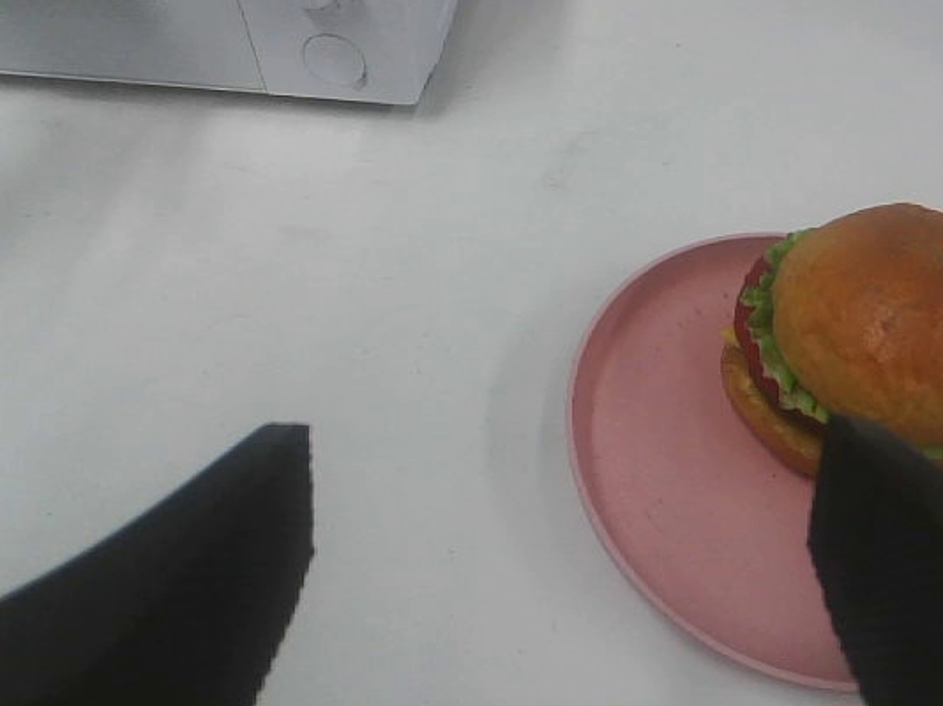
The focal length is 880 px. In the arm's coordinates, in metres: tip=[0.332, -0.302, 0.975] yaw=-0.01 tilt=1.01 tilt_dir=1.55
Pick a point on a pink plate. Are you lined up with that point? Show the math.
Pink plate: pixel (668, 484)
Where the gripper would land, going straight down: below the picture
Error right in the picture: about 0.055 m
Error up in the picture: about 0.101 m
Picture right, in the arm's axes = (cos(yaw), sin(yaw)) = (cos(-0.01), sin(-0.01)) = (1.000, -0.010)
Picture up, in the arm's axes = (-sin(yaw), cos(yaw)) = (0.010, 1.000)
Move = error right * picture right + error up * picture up = 0.055 * (1.000, -0.010) + 0.101 * (0.010, 1.000) = (0.056, 0.100) m
New position = tip + move = (0.332, -0.302) + (0.056, 0.100) = (0.388, -0.202) m
Distance to move = sqrt(0.056^2 + 0.100^2) = 0.115 m
Lined up (within 0.02 m)? 0.115 >= 0.02, so no
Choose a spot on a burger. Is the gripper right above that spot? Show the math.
Burger: pixel (892, 334)
Where the gripper would land, going straight down: below the picture
Error right in the picture: about 0.119 m
Error up in the picture: about 0.110 m
Picture right, in the arm's axes = (cos(yaw), sin(yaw)) = (cos(-0.01), sin(-0.01)) = (1.000, -0.010)
Picture up, in the arm's axes = (-sin(yaw), cos(yaw)) = (0.010, 1.000)
Move = error right * picture right + error up * picture up = 0.119 * (1.000, -0.010) + 0.110 * (0.010, 1.000) = (0.120, 0.109) m
New position = tip + move = (0.332, -0.302) + (0.120, 0.109) = (0.452, -0.193) m
Distance to move = sqrt(0.120^2 + 0.109^2) = 0.162 m
Lined up (within 0.02 m)? 0.162 >= 0.02, so no
